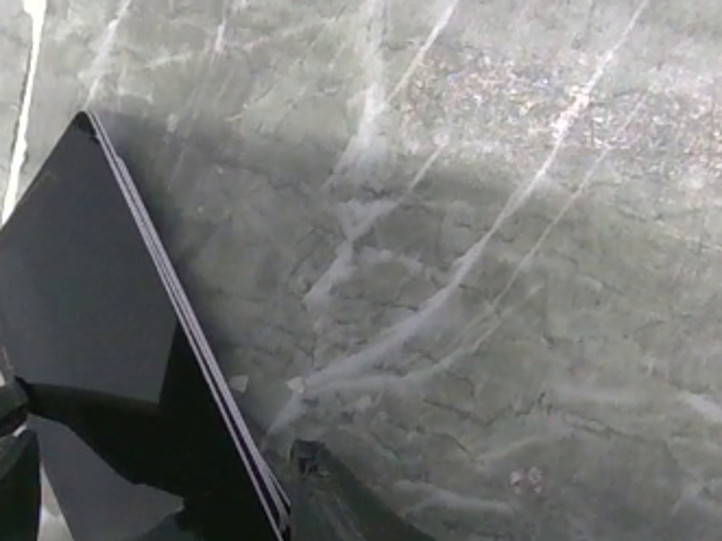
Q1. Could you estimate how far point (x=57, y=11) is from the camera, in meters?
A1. Its depth is about 0.190 meters.

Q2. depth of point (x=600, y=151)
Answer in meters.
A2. 0.122 meters or so.

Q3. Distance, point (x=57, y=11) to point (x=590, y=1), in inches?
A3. roughly 4.5 inches

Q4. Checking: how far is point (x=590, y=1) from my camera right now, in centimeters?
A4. Roughly 12.2 centimeters from the viewpoint.

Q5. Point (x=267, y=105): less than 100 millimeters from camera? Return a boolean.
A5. false

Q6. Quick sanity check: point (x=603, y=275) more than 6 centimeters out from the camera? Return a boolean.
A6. true

